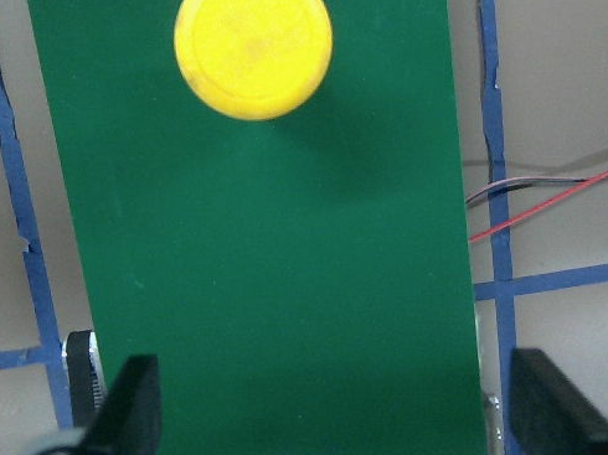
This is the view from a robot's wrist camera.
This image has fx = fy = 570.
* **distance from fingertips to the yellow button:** 9.7 centimeters
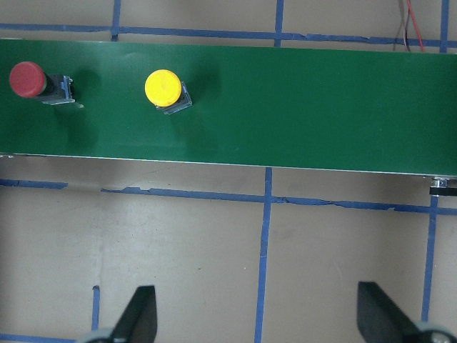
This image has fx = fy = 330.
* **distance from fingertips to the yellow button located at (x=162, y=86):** 26.7 centimeters
